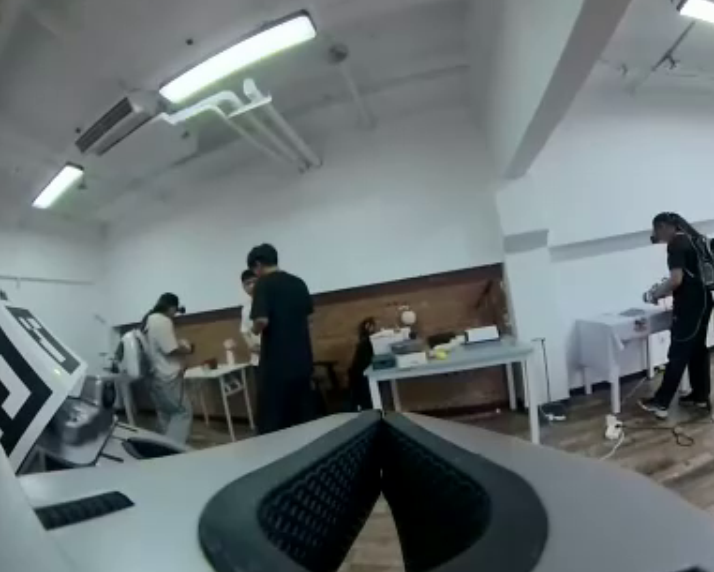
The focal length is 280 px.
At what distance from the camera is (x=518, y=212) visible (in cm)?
201.3

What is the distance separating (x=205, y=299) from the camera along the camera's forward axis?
2.916 meters

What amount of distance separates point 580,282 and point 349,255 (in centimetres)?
213.2

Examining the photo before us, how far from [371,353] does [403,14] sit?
2.449 m

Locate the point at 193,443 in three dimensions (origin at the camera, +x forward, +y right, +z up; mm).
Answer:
(2438, -1617, -1542)

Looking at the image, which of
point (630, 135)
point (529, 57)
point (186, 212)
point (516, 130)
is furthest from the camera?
point (186, 212)

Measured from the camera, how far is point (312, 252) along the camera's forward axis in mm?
2616

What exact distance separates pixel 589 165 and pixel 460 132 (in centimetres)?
129.0

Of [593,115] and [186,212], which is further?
[186,212]

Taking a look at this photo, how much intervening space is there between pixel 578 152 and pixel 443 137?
1.319 meters

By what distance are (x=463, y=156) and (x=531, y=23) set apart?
4.707ft

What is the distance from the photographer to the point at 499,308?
2311 millimetres

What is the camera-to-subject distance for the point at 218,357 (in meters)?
2.902

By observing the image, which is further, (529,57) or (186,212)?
(186,212)

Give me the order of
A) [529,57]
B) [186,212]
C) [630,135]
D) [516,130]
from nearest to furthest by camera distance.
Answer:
[529,57], [516,130], [630,135], [186,212]

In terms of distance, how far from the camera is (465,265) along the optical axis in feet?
7.529

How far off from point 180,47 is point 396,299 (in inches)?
103.67

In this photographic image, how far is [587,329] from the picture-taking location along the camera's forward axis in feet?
6.384

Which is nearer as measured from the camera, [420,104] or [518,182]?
[518,182]

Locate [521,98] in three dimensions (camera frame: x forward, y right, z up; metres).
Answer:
(1.266, 0.927, 1.078)

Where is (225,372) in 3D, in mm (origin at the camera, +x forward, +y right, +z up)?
(2533, -1238, -811)

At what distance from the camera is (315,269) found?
260.8cm

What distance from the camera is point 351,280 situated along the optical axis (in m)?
2.529
